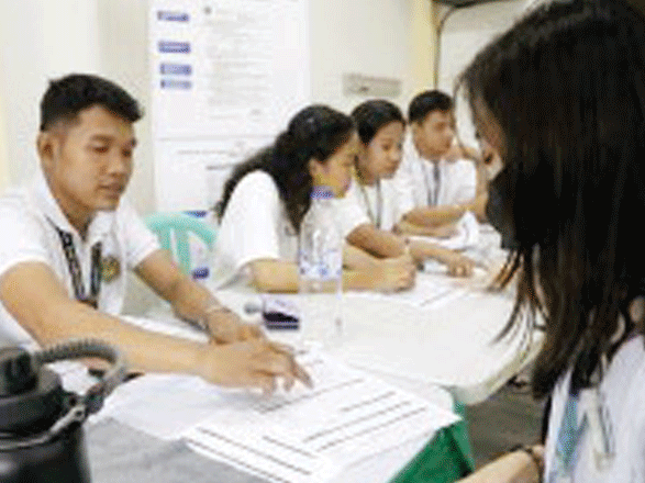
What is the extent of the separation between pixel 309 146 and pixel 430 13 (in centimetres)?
291

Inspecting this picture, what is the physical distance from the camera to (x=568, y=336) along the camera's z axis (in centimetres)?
78

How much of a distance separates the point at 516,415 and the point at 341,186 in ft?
4.22

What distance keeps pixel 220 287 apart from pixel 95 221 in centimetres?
56

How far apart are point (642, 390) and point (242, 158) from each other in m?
2.46

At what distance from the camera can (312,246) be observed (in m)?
2.17

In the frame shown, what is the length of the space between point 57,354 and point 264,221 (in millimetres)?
1535

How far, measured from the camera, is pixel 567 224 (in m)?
0.74

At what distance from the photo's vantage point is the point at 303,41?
11.1 feet

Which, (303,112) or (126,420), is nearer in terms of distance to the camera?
(126,420)

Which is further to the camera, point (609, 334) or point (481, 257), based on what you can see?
point (481, 257)

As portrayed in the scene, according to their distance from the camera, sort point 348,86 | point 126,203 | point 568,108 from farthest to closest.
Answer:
point 348,86, point 126,203, point 568,108

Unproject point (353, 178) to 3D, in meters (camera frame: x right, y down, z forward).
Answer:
(0.11, -0.25, 2.86)

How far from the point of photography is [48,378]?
47cm

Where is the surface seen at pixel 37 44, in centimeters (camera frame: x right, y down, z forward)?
(-104, -72, 248)

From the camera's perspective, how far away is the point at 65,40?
2584 millimetres

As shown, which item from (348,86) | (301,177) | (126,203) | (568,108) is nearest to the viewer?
(568,108)

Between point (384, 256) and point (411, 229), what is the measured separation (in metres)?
0.69

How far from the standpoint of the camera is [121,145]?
1599 millimetres

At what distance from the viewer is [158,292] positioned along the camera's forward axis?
1.81 meters

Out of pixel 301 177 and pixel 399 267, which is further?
pixel 301 177

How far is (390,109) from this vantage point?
2863 millimetres

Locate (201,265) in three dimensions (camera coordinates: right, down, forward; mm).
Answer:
(-466, 91, 2619)
